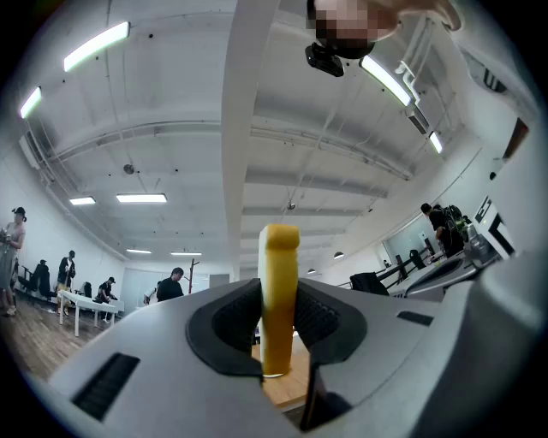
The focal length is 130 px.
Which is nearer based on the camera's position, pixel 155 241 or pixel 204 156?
pixel 204 156

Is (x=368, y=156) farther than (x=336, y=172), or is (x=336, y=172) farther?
(x=336, y=172)

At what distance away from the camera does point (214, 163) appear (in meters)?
2.586

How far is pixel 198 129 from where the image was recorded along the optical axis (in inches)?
67.81

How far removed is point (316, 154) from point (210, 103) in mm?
2380

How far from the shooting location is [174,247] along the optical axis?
5.233 meters

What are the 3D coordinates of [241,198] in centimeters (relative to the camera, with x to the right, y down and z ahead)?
(-35.9, -20.3, 141.3)

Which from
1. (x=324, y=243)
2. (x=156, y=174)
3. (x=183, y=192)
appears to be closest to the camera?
(x=156, y=174)

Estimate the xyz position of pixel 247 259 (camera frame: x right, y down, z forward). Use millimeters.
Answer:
(-1482, 2427, 7057)

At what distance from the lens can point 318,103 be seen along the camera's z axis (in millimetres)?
1734

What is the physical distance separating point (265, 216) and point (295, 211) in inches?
43.69

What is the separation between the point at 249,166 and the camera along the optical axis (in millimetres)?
2850

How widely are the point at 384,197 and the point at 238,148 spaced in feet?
20.609

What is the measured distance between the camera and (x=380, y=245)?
233.75 inches

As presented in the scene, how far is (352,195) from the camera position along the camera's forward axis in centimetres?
443.1

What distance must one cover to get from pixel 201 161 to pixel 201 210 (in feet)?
5.925

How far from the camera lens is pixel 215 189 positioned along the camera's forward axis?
319.9 centimetres

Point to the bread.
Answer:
(279,299)
